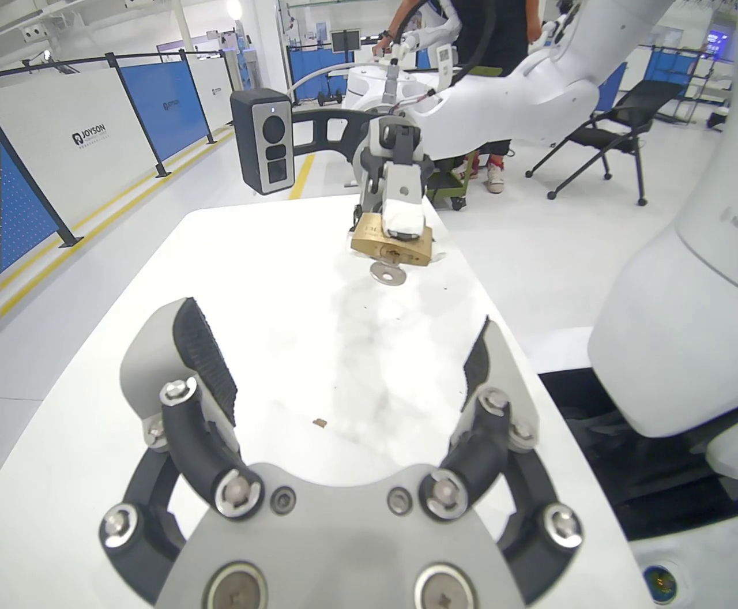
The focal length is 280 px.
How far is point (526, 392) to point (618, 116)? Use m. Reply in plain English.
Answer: 2.86 m or so.
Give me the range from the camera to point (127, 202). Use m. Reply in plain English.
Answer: I'd say 2.42 m.
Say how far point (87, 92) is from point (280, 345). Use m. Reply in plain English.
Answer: Estimated: 3.20 m.
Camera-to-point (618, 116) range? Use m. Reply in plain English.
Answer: Its depth is about 1.76 m.
